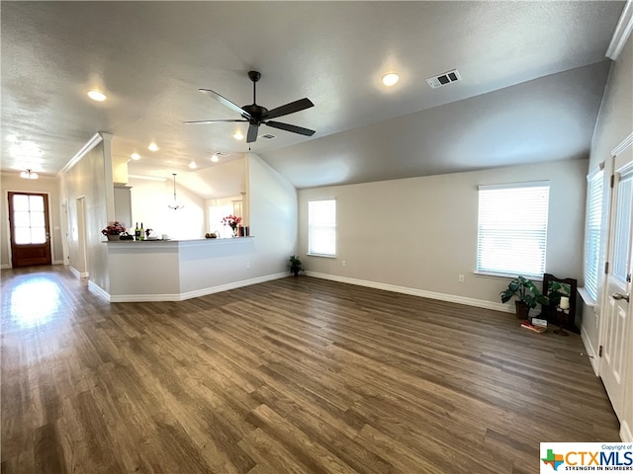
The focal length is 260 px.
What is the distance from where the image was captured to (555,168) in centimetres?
371

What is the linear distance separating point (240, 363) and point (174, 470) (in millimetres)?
1136

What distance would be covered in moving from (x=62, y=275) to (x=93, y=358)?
20.3 feet

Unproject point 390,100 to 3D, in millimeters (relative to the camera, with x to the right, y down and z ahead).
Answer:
(912, -1696, 3178)

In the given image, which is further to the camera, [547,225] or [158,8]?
[547,225]

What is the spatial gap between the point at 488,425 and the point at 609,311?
154 centimetres

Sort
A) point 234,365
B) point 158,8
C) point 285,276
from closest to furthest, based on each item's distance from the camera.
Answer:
point 158,8
point 234,365
point 285,276

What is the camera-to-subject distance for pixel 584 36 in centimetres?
203

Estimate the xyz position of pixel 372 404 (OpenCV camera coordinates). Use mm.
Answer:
(444, 1333, 2041)

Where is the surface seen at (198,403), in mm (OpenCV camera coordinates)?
(-946, 1334, 2055)

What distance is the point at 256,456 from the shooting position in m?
1.58

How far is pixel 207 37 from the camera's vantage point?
211cm

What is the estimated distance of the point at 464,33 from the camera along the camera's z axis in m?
2.03

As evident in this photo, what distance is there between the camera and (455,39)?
211 centimetres

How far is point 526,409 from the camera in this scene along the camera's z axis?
1985mm

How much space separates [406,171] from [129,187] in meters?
6.19

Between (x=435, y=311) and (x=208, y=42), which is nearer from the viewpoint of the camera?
(x=208, y=42)

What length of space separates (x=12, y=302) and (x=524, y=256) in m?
8.75

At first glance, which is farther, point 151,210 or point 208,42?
point 151,210

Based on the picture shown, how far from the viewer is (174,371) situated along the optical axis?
248 centimetres

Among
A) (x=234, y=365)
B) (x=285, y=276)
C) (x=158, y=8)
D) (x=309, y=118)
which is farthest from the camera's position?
(x=285, y=276)

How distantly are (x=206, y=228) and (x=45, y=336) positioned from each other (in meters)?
7.56

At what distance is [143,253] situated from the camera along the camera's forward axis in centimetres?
466
